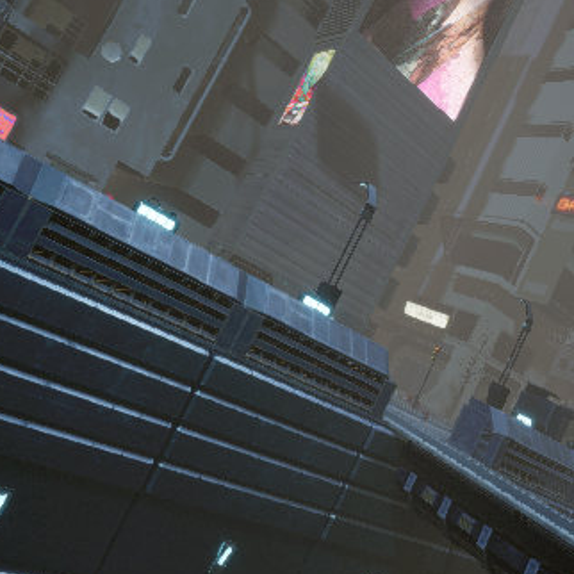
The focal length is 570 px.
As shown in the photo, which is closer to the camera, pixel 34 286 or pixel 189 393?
pixel 34 286

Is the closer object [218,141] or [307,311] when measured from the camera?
[307,311]

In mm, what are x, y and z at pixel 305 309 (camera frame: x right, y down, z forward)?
(498, 561, 16447)

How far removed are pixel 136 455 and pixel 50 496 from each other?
198cm

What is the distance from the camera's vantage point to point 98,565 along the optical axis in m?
14.2

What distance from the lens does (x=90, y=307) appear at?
12.2 metres

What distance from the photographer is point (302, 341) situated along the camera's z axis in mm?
16007

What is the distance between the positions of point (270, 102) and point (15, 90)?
490 inches

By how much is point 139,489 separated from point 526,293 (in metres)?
43.9

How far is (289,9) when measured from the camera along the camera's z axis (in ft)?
92.0

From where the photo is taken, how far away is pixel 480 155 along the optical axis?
2220 inches

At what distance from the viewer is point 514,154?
53299mm

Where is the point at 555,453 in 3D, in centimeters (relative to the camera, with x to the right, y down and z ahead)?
(1064, 650, 2417)

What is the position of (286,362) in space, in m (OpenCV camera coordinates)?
(-0.06, 2.01, 16.07)

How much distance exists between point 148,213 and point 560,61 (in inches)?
2076

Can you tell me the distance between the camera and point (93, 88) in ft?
74.4

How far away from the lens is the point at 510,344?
52591mm

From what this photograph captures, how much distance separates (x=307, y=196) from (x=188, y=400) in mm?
15600

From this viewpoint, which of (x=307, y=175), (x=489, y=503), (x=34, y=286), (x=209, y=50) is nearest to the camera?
(x=34, y=286)

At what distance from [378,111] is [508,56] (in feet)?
126

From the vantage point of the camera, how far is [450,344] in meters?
50.8

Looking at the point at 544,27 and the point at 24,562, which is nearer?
the point at 24,562

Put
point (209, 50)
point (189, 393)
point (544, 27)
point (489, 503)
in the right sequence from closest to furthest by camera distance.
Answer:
1. point (189, 393)
2. point (489, 503)
3. point (209, 50)
4. point (544, 27)
